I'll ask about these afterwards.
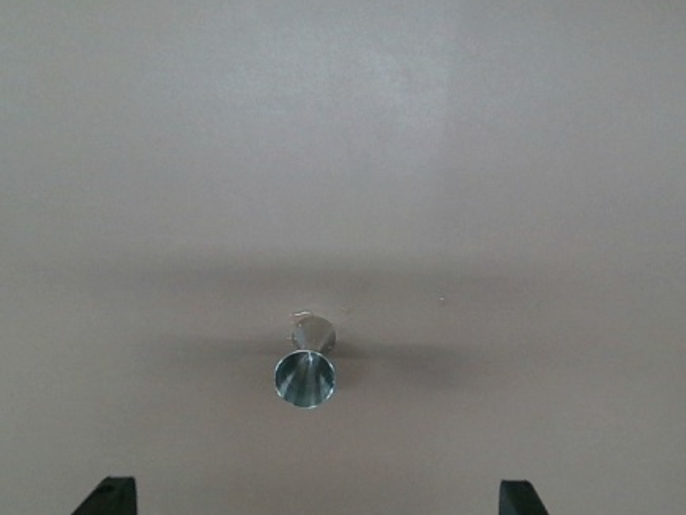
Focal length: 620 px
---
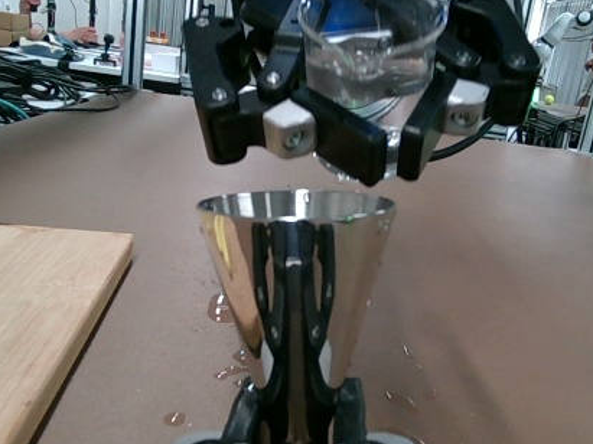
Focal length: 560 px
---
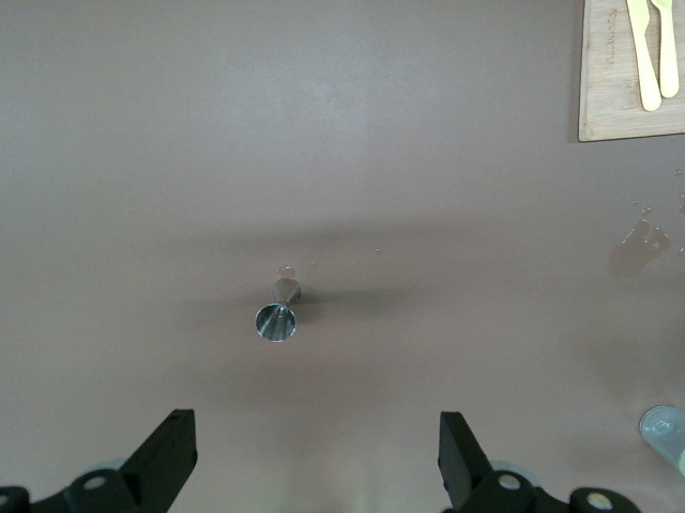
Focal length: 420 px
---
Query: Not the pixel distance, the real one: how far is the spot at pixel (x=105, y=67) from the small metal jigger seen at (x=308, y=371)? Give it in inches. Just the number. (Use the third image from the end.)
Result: 12.6
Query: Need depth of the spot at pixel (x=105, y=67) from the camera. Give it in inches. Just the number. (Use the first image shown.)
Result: 21.3
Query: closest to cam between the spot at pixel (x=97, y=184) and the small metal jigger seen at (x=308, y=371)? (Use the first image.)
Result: small metal jigger seen at (x=308, y=371)
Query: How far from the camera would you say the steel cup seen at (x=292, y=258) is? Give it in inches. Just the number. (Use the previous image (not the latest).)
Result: 4.2
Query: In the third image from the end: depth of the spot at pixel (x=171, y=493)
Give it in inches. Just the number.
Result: 24.4
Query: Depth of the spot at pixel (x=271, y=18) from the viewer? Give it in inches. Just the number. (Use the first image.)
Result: 21.0
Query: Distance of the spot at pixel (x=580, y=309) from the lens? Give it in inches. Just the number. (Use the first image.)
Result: 22.9
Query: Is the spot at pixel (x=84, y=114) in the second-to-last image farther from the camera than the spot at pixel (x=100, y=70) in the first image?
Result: Yes
